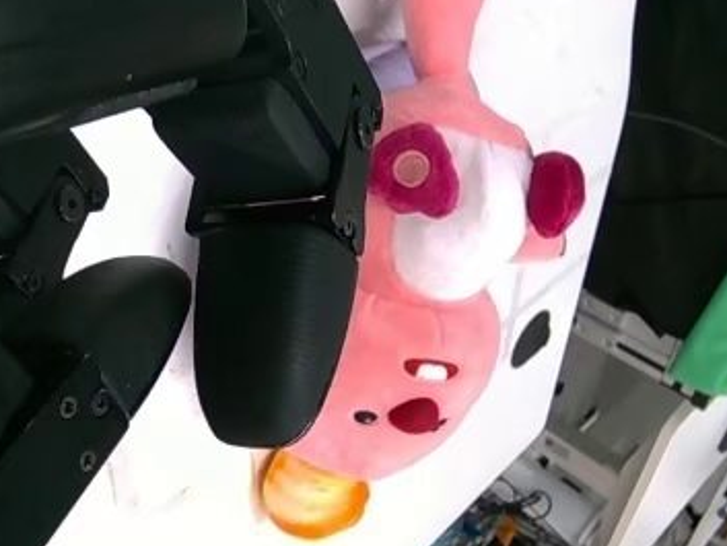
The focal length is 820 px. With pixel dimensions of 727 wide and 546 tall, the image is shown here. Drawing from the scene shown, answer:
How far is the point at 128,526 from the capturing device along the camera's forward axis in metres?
0.417

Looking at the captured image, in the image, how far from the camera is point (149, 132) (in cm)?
30.5

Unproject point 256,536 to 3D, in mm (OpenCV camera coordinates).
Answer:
(-71, 174, 534)

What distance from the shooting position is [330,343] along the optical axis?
0.439ft

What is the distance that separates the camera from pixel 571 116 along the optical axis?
608 millimetres

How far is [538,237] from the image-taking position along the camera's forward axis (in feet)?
1.124

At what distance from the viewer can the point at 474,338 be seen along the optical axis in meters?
0.353

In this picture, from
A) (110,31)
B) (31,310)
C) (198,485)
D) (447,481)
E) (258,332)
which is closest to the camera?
(110,31)

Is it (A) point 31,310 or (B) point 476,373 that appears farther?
(B) point 476,373

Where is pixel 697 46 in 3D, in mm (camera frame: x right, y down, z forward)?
(340, -234, 886)

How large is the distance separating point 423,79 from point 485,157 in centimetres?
4.6

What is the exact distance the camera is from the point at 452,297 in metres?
0.336

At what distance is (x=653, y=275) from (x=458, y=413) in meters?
0.787

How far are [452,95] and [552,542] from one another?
280.1 centimetres

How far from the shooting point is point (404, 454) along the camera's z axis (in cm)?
37.6

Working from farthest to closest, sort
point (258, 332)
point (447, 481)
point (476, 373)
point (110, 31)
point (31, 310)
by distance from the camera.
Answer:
point (447, 481) > point (476, 373) > point (258, 332) > point (31, 310) > point (110, 31)

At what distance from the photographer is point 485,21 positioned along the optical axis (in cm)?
45.7

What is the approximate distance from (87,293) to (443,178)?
198 mm

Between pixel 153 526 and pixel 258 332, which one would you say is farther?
pixel 153 526

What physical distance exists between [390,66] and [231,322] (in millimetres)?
246

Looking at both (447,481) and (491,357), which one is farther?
(447,481)

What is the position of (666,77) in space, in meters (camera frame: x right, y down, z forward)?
(0.324, -0.212, 0.926)

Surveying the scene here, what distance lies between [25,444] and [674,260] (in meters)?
1.053
